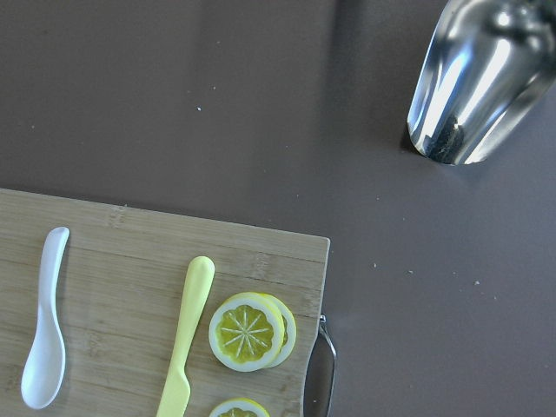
How far does pixel (x=127, y=228) lie from the point of view of this shot? In centimetres, please. Tell me briefly. -> It's roughly 34.7 cm from the lens.
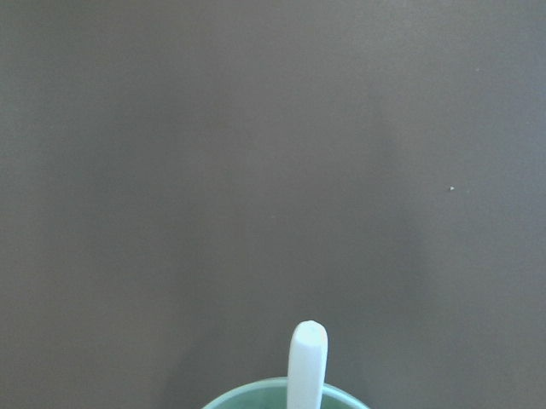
How far does pixel (x=14, y=285) lie from the point of view of this shot? In centimetres, please. Tell me briefly. -> It's roughly 28.5 cm from the lens.
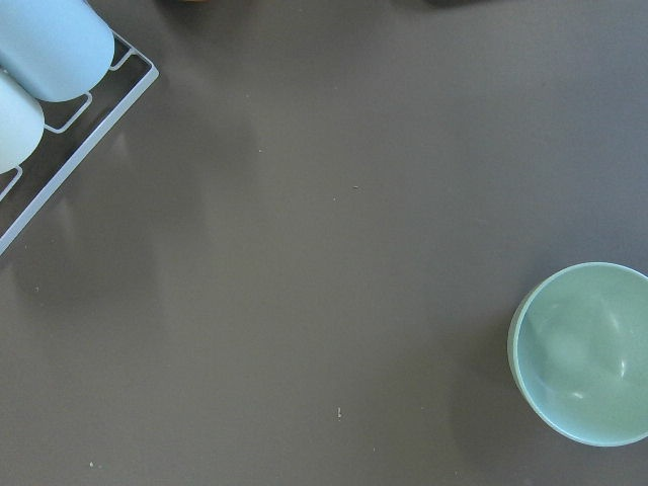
How far does pixel (x=598, y=340) lie from the point of view of this shot? In centimetres, please. Tell me briefly. -> It's roughly 39.5 cm from the lens.
